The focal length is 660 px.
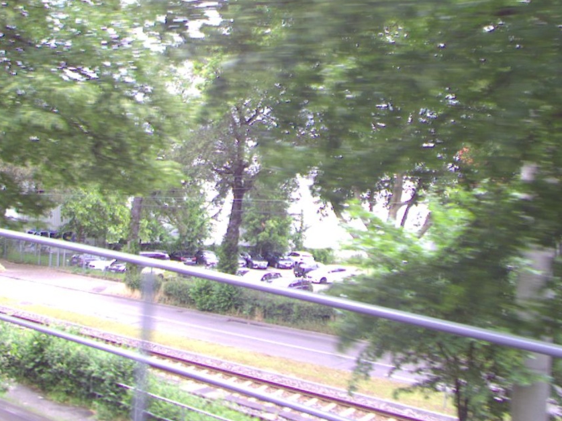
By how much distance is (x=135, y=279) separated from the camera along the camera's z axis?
40137 millimetres

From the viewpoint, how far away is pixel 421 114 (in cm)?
368

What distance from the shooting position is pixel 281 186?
5083 mm

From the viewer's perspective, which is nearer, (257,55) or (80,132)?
(257,55)

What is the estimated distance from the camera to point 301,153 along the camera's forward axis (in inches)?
193

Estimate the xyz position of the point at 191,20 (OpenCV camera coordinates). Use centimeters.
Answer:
(-52, -105, 374)

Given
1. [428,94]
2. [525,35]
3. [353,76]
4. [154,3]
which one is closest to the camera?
[428,94]

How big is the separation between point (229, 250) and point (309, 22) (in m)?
34.2

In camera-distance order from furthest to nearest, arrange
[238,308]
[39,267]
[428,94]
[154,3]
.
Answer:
[39,267], [238,308], [154,3], [428,94]

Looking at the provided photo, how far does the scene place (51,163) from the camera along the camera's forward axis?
24.4 ft

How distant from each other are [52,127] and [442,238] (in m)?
7.06

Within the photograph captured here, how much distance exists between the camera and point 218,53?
3.64m

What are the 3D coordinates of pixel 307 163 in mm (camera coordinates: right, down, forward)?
(166, -301, 4343)

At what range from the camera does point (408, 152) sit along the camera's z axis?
497 centimetres

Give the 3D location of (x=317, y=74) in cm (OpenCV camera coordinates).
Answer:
(18, -66, 334)

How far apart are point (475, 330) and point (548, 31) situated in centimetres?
196

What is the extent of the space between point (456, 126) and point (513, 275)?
1.46 metres

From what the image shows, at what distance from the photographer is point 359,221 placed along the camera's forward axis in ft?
30.6

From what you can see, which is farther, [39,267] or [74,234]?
[74,234]

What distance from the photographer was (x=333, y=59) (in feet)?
10.0

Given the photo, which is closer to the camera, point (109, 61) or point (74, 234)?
point (109, 61)

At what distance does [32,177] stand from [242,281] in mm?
28824

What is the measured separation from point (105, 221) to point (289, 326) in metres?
36.7
